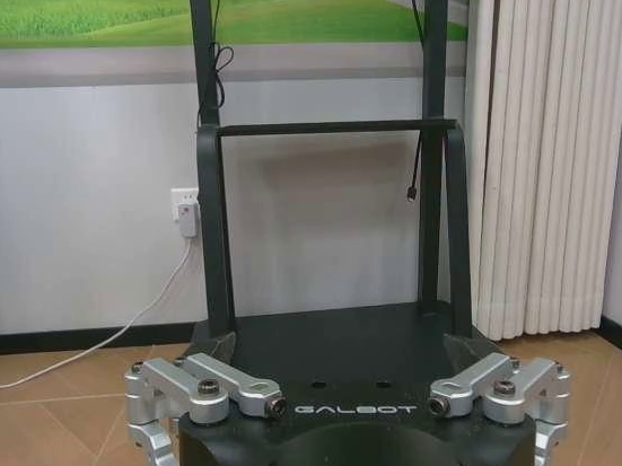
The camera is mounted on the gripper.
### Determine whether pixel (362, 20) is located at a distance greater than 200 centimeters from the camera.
No

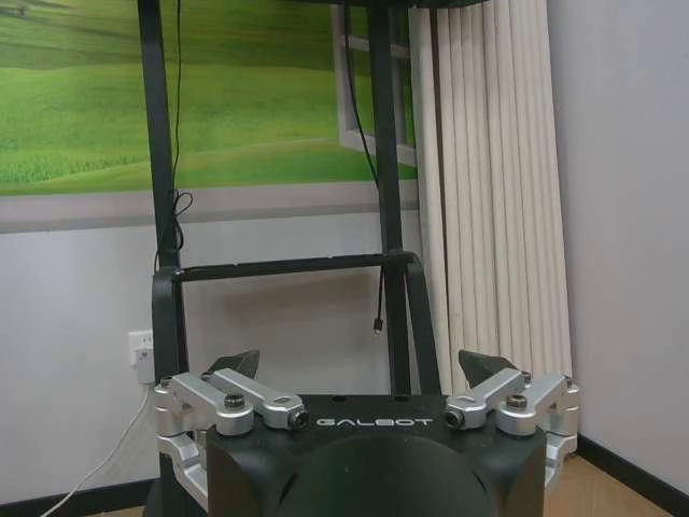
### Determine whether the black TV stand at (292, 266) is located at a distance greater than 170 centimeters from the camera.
No

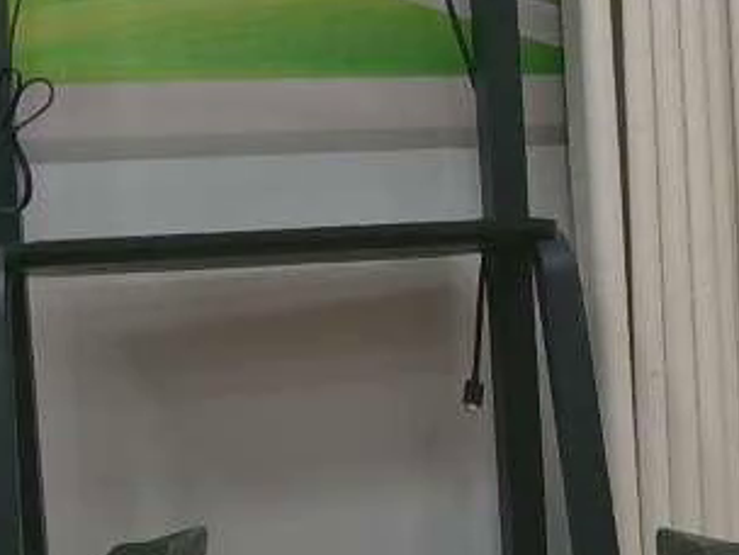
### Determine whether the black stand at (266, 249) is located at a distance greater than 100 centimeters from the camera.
No

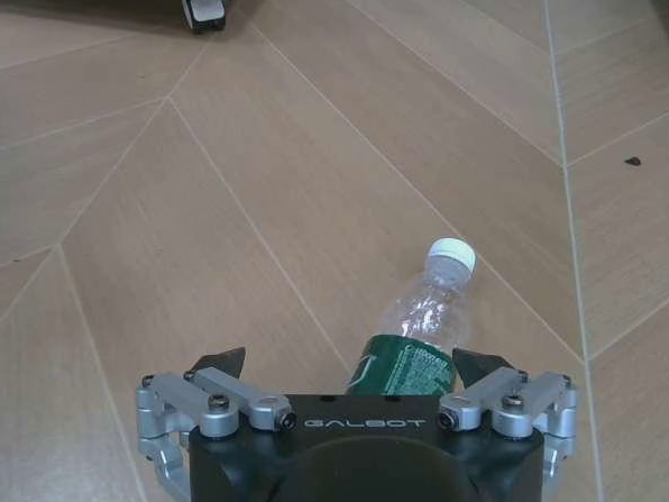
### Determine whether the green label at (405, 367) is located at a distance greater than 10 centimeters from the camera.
Yes

